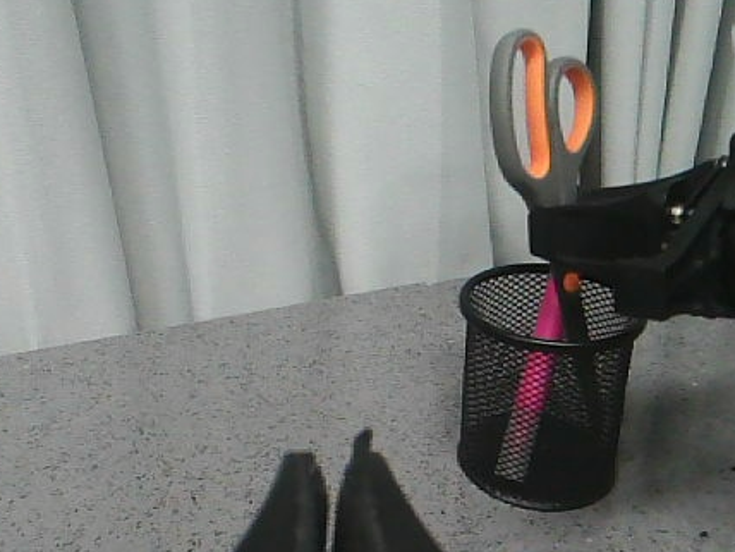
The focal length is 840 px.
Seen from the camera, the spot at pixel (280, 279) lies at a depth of 61.3 cm.
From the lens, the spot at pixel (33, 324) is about 54.6 cm away.
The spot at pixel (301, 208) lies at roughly 60.7 cm from the camera.
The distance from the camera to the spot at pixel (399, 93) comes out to 58.1 cm.
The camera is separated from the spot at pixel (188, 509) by 41.7 cm.
